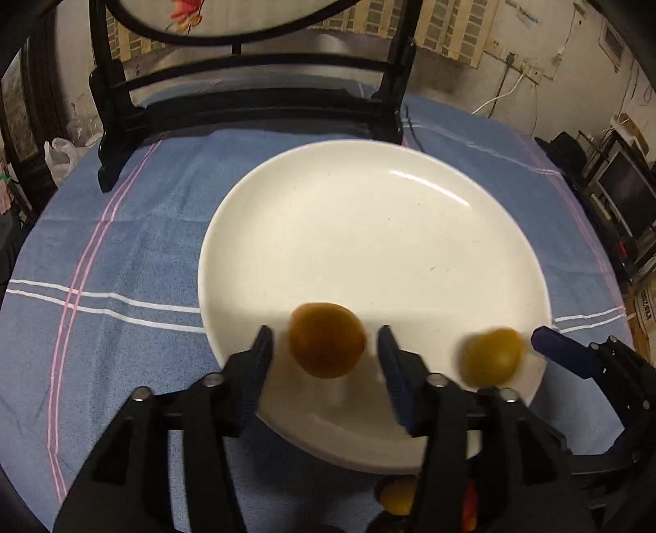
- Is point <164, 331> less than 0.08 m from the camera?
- no
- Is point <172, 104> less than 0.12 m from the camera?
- no
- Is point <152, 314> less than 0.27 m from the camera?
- yes
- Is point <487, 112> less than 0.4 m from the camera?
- no
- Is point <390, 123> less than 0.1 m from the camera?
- no
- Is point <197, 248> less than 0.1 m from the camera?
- no
